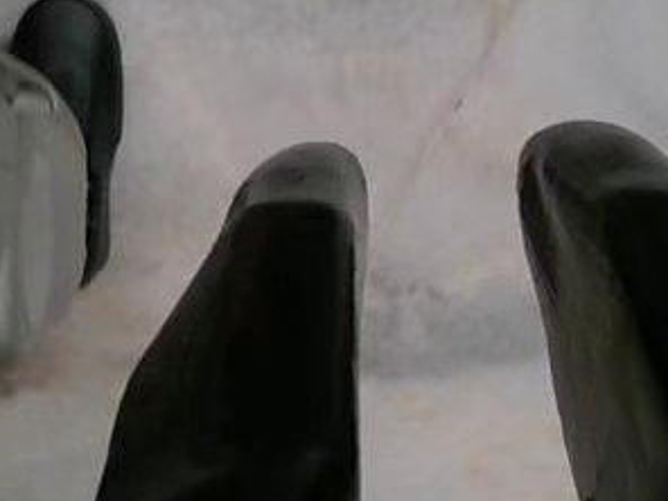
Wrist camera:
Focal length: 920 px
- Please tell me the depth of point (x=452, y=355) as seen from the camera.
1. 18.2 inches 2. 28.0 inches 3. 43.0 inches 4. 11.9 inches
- 2
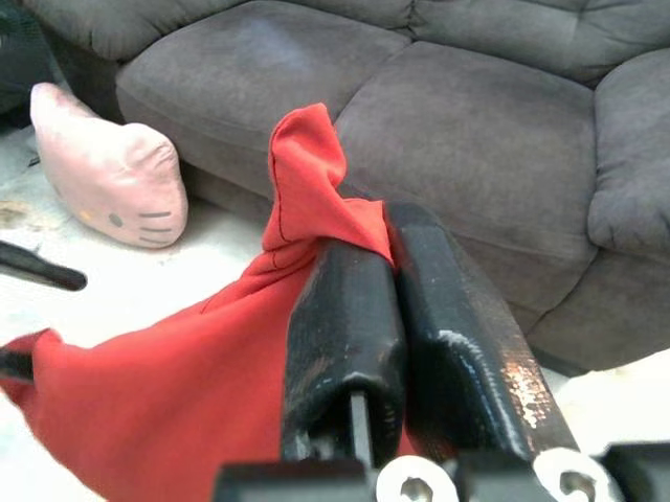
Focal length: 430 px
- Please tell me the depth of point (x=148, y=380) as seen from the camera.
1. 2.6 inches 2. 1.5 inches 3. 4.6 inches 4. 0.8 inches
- 3
